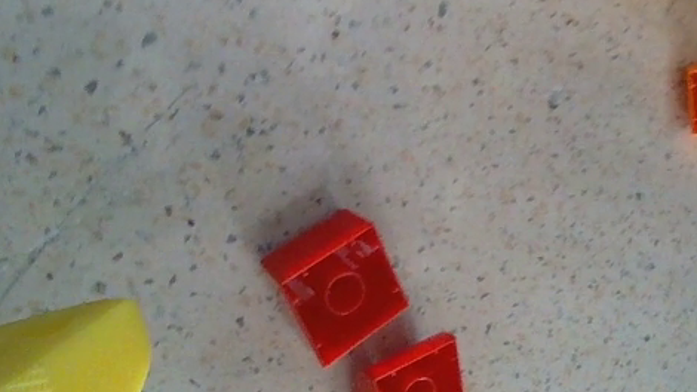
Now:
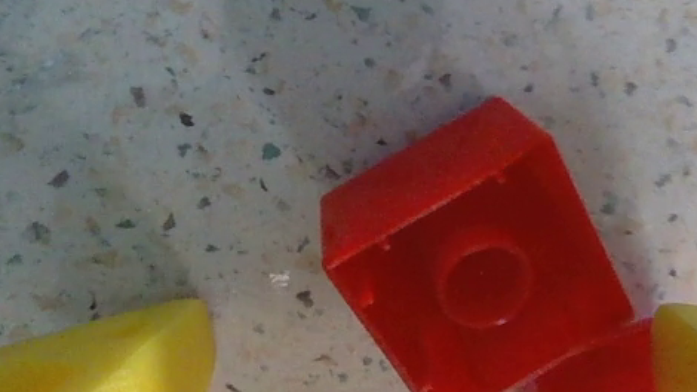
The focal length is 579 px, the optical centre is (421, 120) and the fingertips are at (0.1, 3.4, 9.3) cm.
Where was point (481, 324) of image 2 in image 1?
[343, 313]
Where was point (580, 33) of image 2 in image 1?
[381, 178]
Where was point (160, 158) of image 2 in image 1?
[174, 243]
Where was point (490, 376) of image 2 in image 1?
[347, 339]
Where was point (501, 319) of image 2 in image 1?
[352, 310]
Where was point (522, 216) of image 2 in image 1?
[361, 260]
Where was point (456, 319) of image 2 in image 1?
[332, 311]
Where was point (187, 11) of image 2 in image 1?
[199, 168]
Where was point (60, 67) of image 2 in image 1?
[130, 196]
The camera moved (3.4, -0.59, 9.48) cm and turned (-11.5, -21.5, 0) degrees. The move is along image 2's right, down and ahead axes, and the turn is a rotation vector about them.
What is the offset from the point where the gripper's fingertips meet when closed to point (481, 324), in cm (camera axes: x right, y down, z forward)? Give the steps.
In image 1: (343, 313)
Lens distortion: small
With the camera's turn undone = (343, 313) rotated by (11.5, 21.5, 0) degrees = (563, 192)
Disparity in y = 192 − 324 = -132 px
Pixels from centre = 192 − 120 = 72 px
Depth = (focal length × move down − pixels from centre × move ahead) ÷ disparity = (579 × (-0.59) − 72 × 9.48) ÷ (-132) = (-341.61 − 682.56) ÷ (-132) = -1024.17 ÷ (-132) = 7.8 cm
Right of the camera = (x − centre x) × depth ÷ focal length = (481 − 421) × 7.8 ÷ 579 = 0.8 cm
Down from the camera = (y − centre y) × depth ÷ focal length = (324 − 120) × 7.8 ÷ 579 = 2.7 cm
Offset = (right, down, depth) − fingertips = (0.8, 2.7, 7.8) − (0.1, 3.4, 9.3) = (0.7, -0.7, -1.5) cm
Would the fingertips close on that exact spot? maybe
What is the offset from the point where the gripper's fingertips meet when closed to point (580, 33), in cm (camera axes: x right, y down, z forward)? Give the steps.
In image 1: (381, 178)
Lens distortion: small
With the camera's turn undone = (381, 178) rotated by (11.5, 21.5, 0) degrees = (605, 60)
Disparity in y = 60 − 33 = 27 px
Pixels from centre = 60 − 120 = -60 px
Depth = (focal length × move down − pixels from centre × move ahead) ÷ disparity = (579 × (-0.59) − (-60) × 9.48) ÷ 27 = (-341.61 − (-568.8)) ÷ 27 = 227.19 ÷ 27 = 8.4 cm
Right of the camera = (x − centre x) × depth ÷ focal length = (580 − 421) × 8.4 ÷ 579 = 2.3 cm
Down from the camera = (y − centre y) × depth ÷ focal length = (33 − 120) × 8.4 ÷ 579 = -1.3 cm
Offset = (right, down, depth) − fingertips = (2.3, -1.3, 8.4) − (0.1, 3.4, 9.3) = (2.2, -4.7, -0.9) cm
Would the fingertips close on that exact spot? no
